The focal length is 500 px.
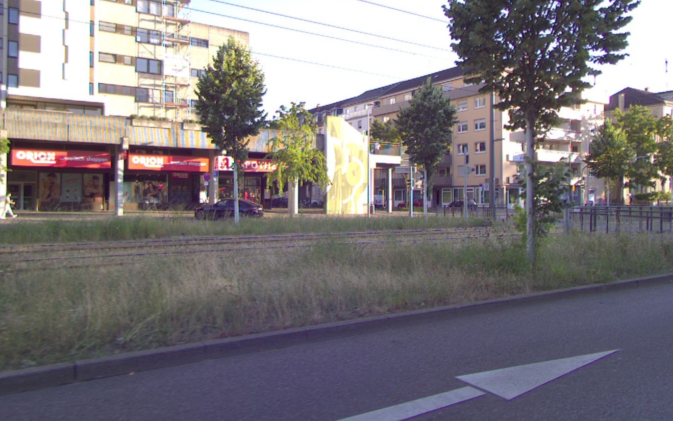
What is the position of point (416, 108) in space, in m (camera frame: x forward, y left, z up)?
(24.79, -3.89, 4.85)

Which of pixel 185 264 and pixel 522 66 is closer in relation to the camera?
pixel 185 264

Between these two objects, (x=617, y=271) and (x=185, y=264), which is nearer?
(x=185, y=264)

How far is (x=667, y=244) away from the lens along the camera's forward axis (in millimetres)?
10865

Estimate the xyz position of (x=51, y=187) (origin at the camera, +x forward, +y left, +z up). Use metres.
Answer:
(37.36, 21.91, 1.66)

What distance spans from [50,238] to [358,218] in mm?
11560

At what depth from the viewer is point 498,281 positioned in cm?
715

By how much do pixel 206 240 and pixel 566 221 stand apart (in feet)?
34.6

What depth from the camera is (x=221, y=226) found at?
16434 mm

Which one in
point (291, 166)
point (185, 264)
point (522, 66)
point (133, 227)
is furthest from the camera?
point (291, 166)

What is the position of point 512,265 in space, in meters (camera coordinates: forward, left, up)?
(8.32, -2.82, -0.84)

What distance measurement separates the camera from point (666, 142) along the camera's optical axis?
131 ft

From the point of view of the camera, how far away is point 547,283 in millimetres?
7361

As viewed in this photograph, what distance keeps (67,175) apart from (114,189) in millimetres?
5918

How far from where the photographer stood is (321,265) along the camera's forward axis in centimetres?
761

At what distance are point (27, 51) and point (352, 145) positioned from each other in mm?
28072

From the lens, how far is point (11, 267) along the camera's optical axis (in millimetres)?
7398

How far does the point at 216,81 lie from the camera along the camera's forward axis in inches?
729

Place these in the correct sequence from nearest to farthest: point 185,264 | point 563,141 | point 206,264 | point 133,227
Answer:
1. point 185,264
2. point 206,264
3. point 133,227
4. point 563,141

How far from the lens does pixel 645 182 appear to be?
79.3m

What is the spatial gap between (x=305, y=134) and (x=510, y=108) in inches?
1073

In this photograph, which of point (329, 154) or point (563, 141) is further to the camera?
point (563, 141)

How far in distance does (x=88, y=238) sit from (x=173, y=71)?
37885 mm
